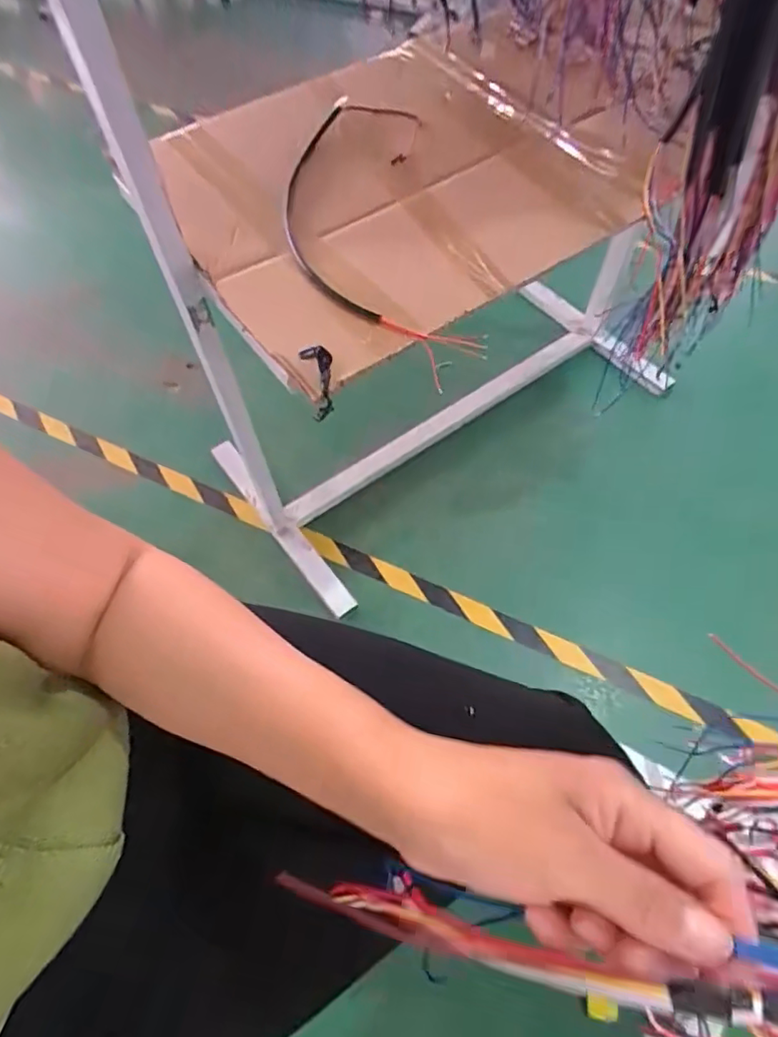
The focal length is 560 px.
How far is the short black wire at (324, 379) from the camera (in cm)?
54.7
